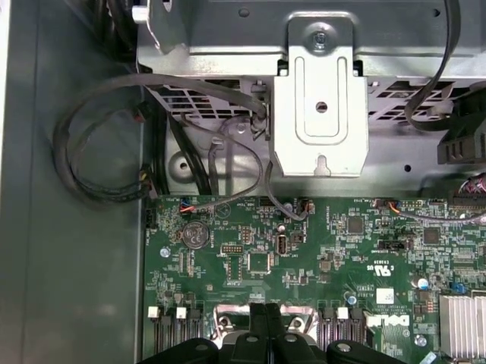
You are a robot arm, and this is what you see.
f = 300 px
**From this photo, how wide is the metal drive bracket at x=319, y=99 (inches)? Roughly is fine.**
Somewhere near 2in.

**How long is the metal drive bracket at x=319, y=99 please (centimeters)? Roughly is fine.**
Roughly 8cm.

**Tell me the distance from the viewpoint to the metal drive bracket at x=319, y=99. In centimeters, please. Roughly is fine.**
Approximately 15cm.

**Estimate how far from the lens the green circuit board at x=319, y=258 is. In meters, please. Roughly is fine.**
About 0.23m from the camera.

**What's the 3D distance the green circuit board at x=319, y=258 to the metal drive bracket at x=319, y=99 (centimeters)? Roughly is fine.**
Approximately 13cm.

